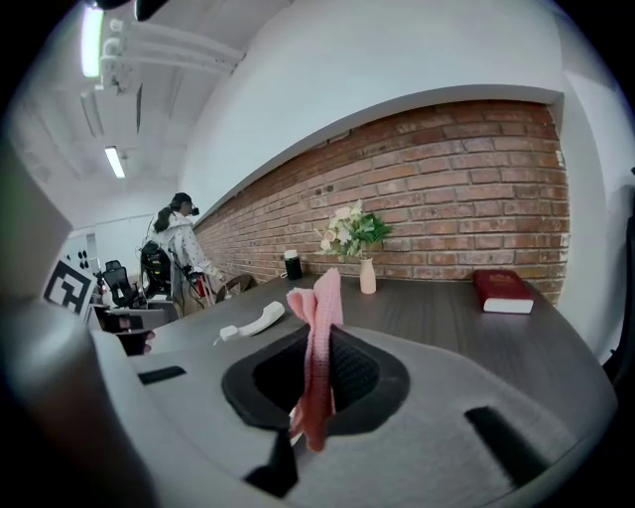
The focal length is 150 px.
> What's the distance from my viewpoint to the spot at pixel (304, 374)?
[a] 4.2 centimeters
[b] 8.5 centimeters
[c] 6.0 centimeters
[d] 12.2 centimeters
[b]
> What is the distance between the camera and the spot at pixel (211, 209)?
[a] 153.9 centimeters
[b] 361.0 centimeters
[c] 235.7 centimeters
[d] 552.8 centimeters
[a]
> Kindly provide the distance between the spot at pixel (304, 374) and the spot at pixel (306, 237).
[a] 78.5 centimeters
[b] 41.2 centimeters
[a]
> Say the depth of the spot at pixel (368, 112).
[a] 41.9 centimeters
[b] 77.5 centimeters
[a]
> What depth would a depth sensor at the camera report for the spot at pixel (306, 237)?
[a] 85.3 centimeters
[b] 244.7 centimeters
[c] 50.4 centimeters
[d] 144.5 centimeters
[a]
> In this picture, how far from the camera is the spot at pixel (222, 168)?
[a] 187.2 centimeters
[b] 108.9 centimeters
[b]
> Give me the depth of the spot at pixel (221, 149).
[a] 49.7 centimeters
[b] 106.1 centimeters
[b]
